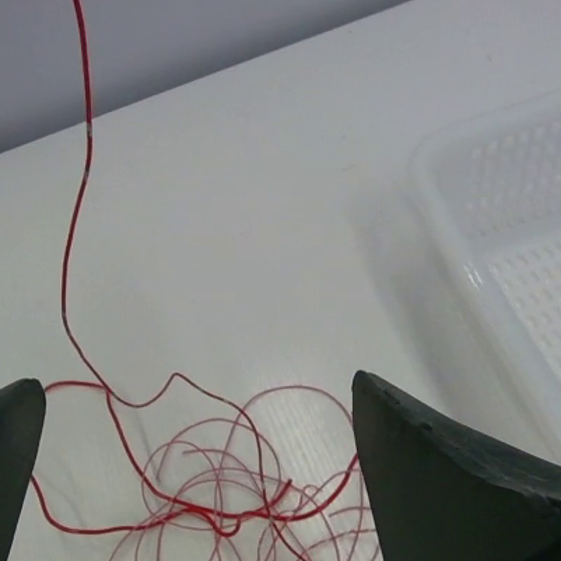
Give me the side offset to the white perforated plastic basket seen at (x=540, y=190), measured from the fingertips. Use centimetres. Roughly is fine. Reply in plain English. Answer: Should be 23 cm to the right.
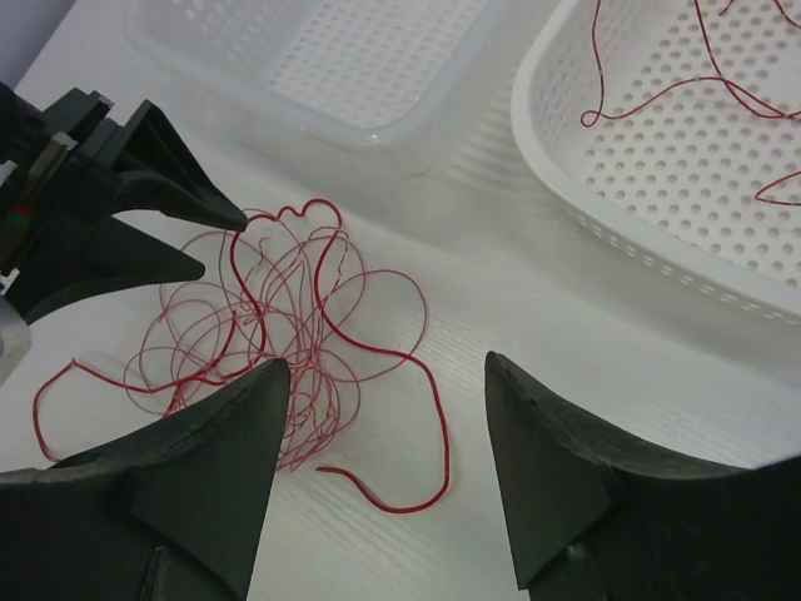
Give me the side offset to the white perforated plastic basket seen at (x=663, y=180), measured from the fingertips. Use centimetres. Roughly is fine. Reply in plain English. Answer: Should be 17 cm to the right.
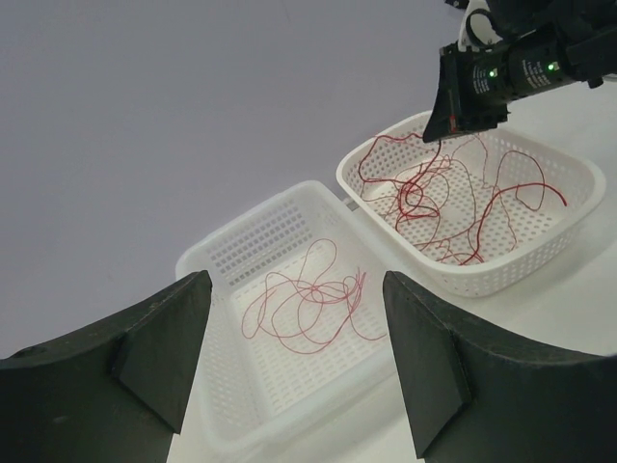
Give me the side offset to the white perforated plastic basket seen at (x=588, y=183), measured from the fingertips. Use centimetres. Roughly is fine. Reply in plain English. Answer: Should be 33 cm to the right.
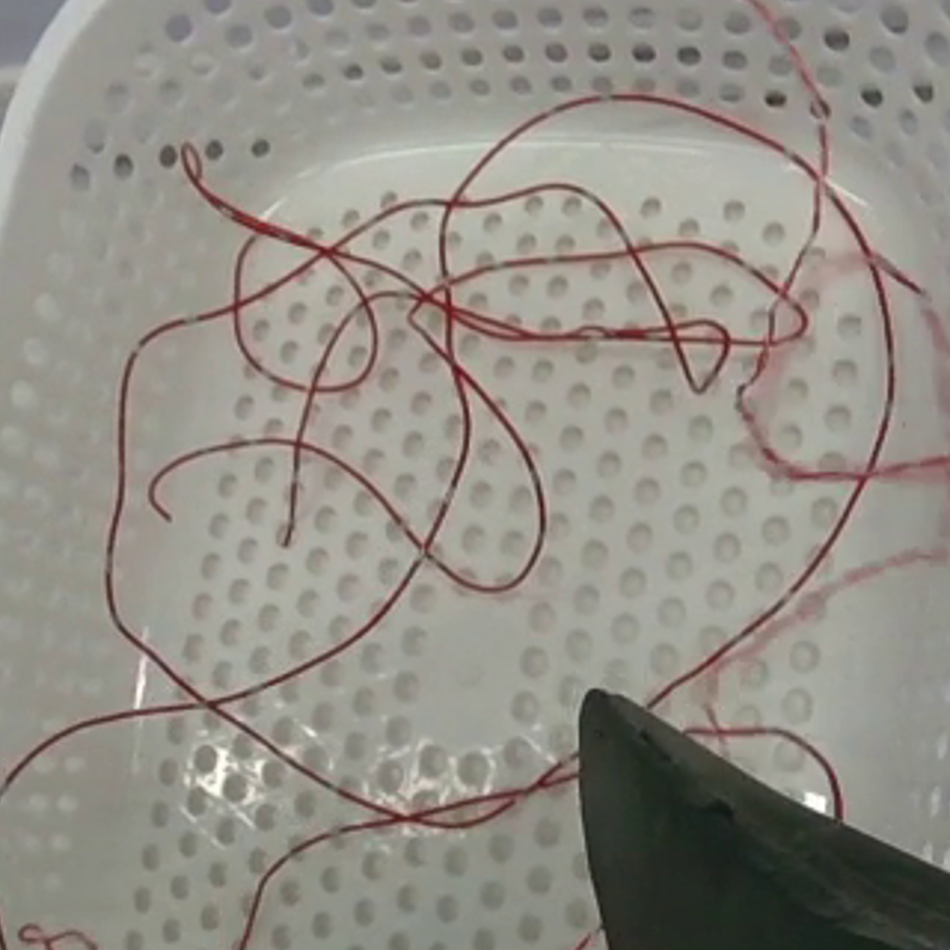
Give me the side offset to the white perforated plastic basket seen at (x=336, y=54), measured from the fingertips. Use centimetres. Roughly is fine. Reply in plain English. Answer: Should be 1 cm to the right.
